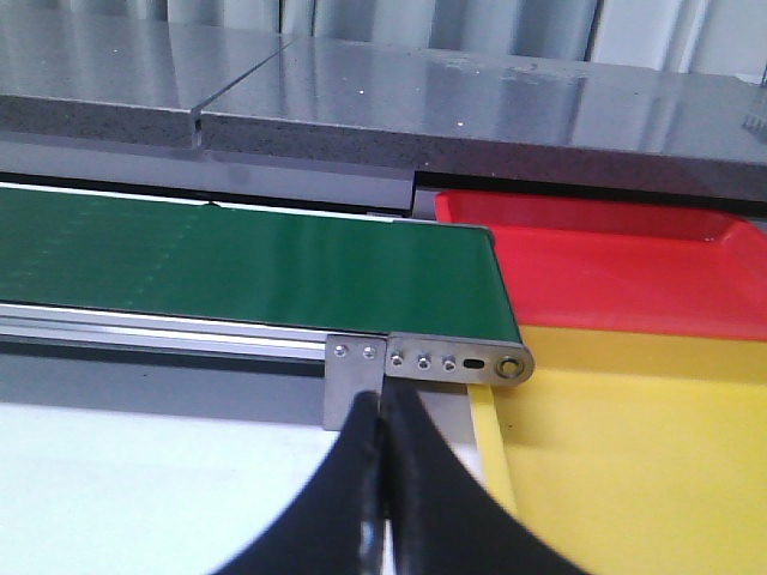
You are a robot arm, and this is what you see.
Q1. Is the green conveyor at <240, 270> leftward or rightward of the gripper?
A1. left

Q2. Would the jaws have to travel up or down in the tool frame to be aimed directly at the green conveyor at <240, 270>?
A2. down

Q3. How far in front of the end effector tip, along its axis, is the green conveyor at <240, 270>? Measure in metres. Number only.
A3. 0.251

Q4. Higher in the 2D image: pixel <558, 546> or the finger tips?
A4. the finger tips

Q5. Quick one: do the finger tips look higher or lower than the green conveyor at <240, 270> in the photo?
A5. lower

